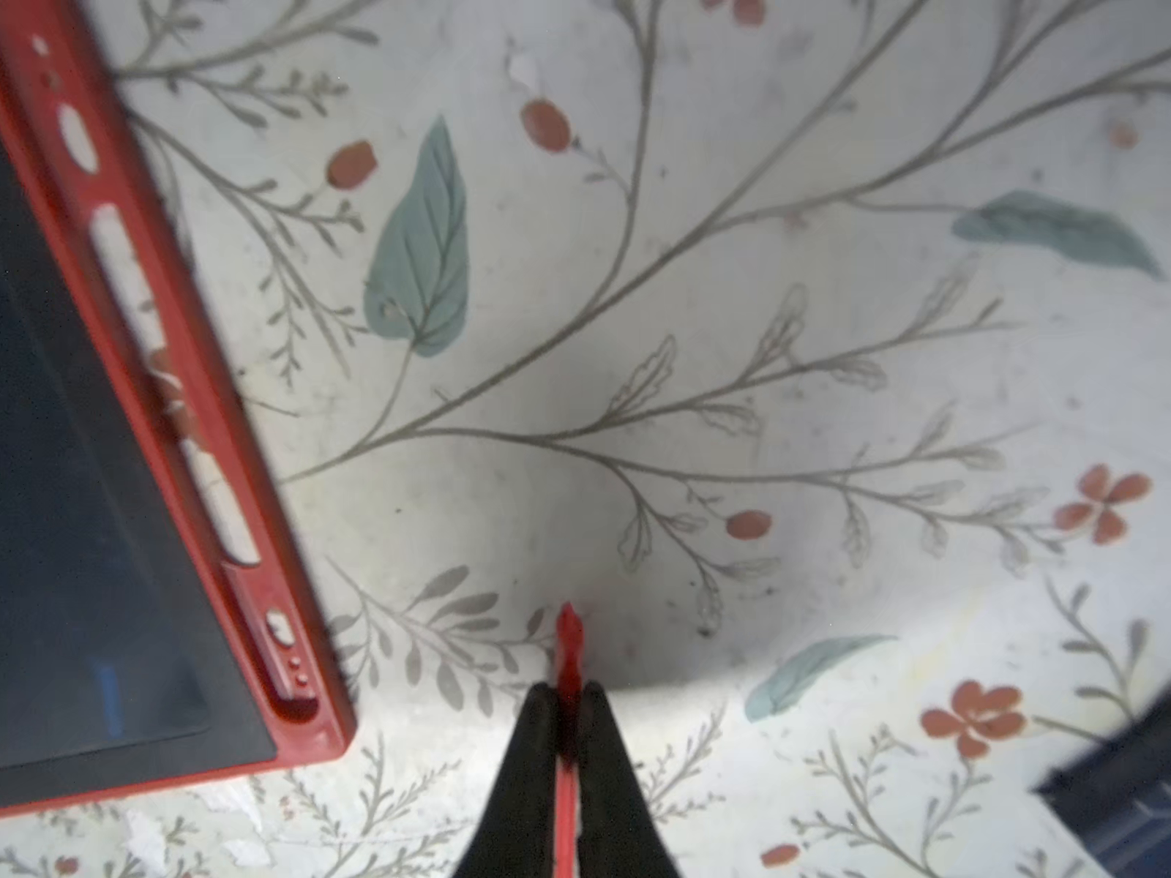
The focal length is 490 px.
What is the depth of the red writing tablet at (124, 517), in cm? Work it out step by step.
True span ~ 12.7 cm
Edges: (124, 115), (124, 795)
Span in pixels = 795 - 115 = 680 px
Depth = focal length * true span / span in pixels = 490 * 12.7 / 680 = 9.2 cm
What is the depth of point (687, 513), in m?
0.091
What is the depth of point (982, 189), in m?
0.076
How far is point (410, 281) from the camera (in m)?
0.081
